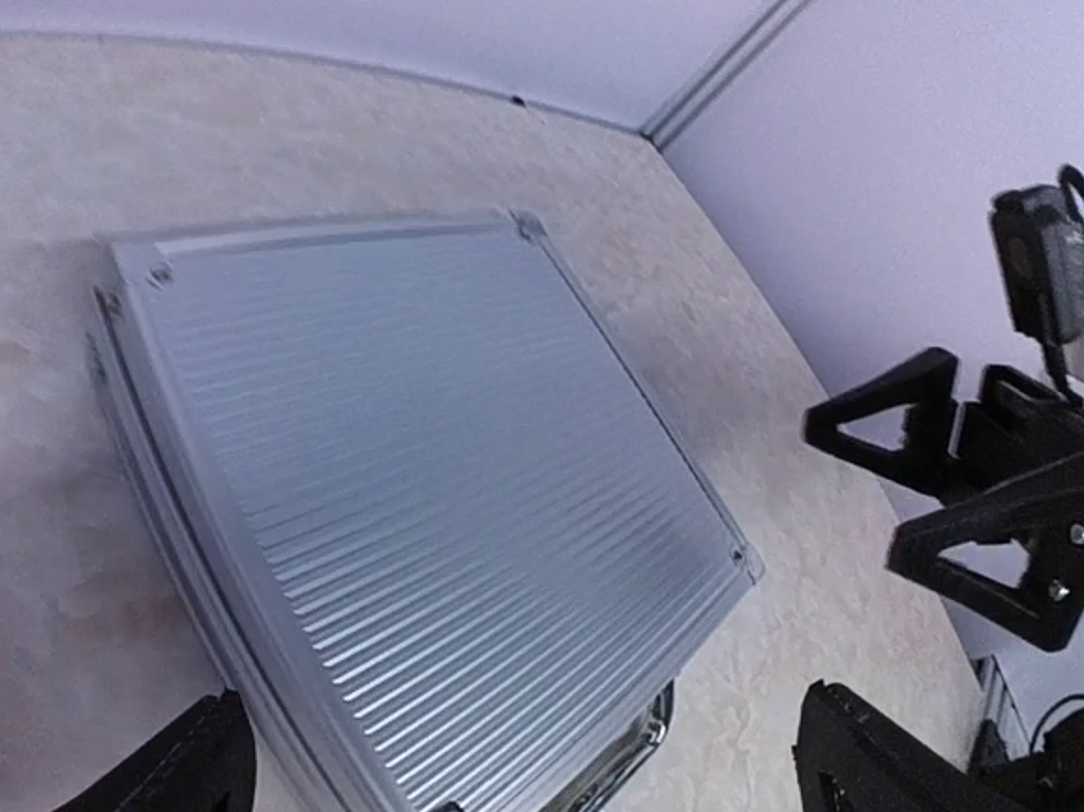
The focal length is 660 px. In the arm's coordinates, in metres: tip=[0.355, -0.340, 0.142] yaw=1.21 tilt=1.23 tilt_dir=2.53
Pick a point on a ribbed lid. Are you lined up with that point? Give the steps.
Ribbed lid: pixel (421, 520)
Where the gripper would land, going straight down: (358, 779)
Offset right in the image ~ 0.011 m
Offset up in the image ~ 0.076 m
Image right, in the arm's axes = (cos(yaw), sin(yaw)) = (cos(1.21), sin(1.21)) = (0.353, 0.936)
Image up, in the arm's axes = (-sin(yaw), cos(yaw)) = (-0.936, 0.353)
Move = offset right * image right + offset up * image up = 0.011 * (0.353, 0.936) + 0.076 * (-0.936, 0.353) = (-0.067, 0.037) m
Target = tip + move = (0.355, -0.340) + (-0.067, 0.037) = (0.288, -0.303) m
Distance to move = sqrt((-0.067)**2 + 0.037**2) = 0.077 m
Lined up (within 0.02 m)? 0.077 >= 0.02, so no
